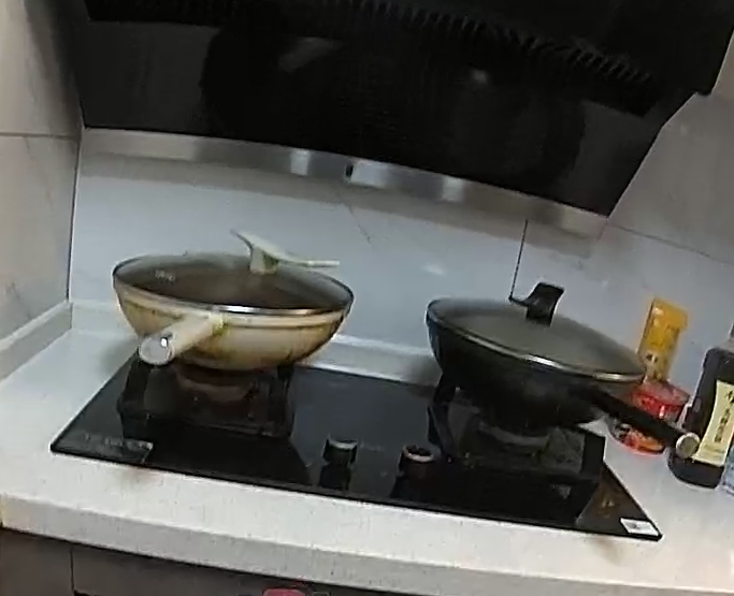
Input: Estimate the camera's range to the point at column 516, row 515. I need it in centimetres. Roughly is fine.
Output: I'd estimate 74cm.
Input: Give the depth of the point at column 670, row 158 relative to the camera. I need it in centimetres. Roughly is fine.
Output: Depth: 115cm.
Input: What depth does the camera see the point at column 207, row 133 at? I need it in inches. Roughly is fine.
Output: 40in, roughly.
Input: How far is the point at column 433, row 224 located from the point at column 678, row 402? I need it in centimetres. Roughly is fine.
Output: 52cm or so.
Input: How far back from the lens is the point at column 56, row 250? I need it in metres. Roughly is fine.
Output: Approximately 1.04m.
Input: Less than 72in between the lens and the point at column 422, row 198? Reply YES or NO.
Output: YES.
